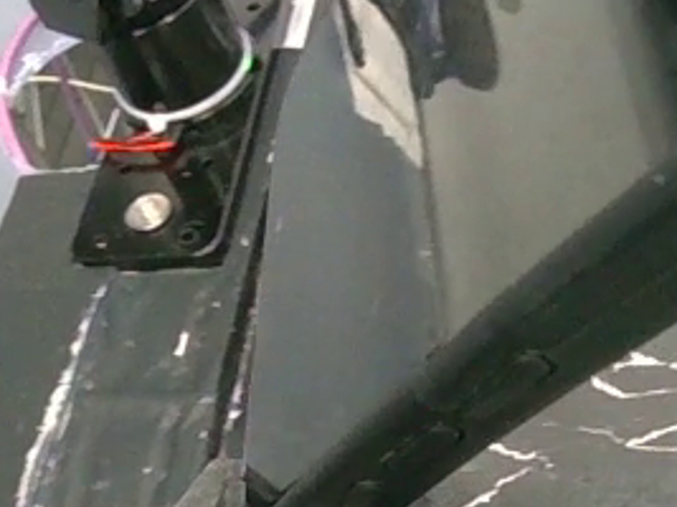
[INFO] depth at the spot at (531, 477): 35.4 cm
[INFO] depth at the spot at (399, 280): 10.1 cm
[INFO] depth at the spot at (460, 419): 8.9 cm
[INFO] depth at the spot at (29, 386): 43.6 cm
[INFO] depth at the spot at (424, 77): 11.0 cm
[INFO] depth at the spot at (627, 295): 7.1 cm
